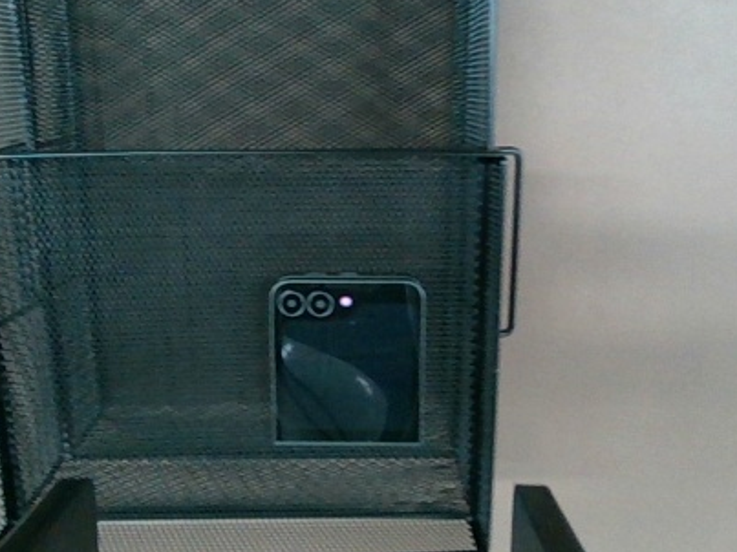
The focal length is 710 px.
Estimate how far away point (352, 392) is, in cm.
33.4
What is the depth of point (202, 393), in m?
0.482
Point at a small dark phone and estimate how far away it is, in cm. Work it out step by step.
Location: (346, 333)
Endpoints: (347, 276), (347, 443)
Size in pixels = 443 − 276 = 167 px
Physical size ≈ 8.2 cm
Distance from the camera = focal length × physical size / size in pixels = 710 × 8.2 / 167 = 34.9 cm
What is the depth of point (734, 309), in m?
0.478
